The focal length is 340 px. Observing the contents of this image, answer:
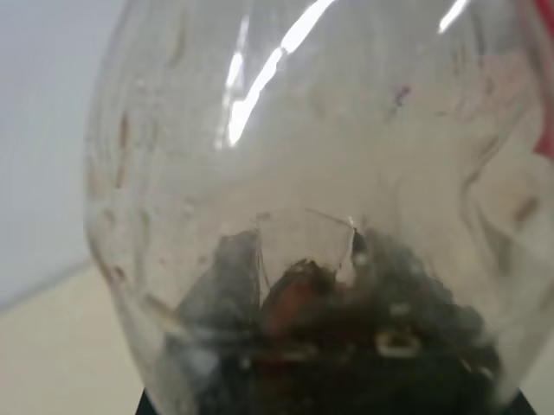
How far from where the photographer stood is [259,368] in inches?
2.10

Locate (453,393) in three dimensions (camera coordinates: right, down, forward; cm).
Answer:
(2.6, 2.7, 4.9)

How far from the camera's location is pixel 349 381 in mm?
51

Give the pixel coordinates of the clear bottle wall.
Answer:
(285, 172)

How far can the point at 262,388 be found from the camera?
5.2 cm

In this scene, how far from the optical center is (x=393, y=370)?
2.05 inches

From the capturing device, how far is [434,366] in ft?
0.172

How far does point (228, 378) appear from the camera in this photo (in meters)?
0.054

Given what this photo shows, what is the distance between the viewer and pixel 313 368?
0.053 metres

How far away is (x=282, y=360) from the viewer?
5.4 cm
